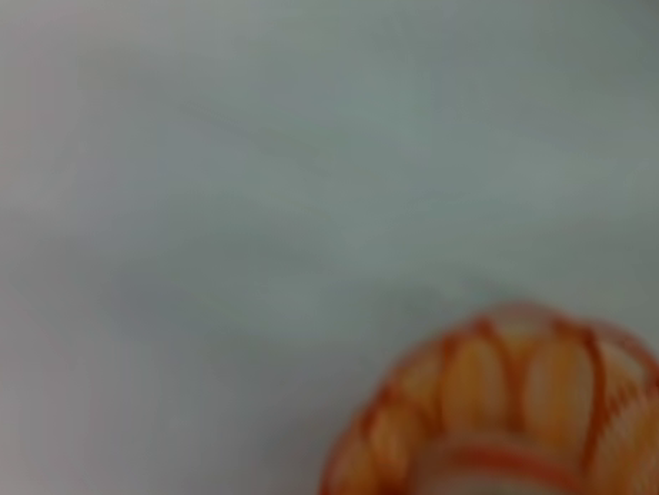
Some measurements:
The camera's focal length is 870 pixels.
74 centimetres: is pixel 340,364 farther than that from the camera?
No
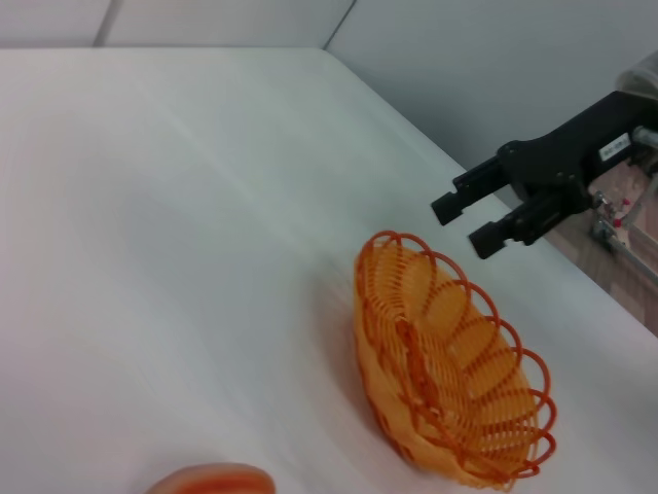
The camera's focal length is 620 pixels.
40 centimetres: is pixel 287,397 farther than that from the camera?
No
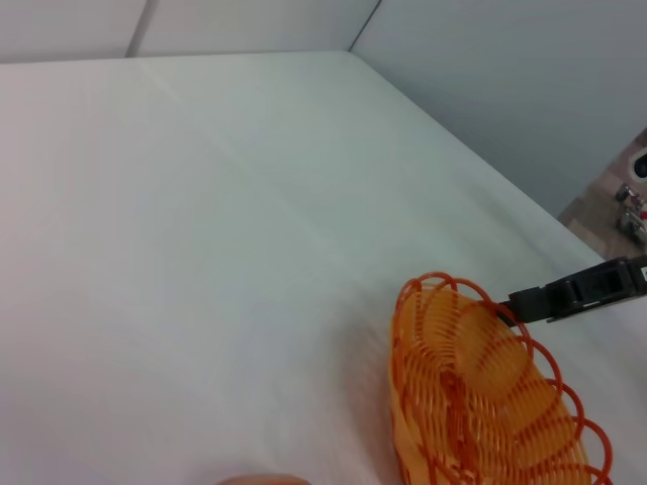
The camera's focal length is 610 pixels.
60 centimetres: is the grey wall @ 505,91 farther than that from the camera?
Yes
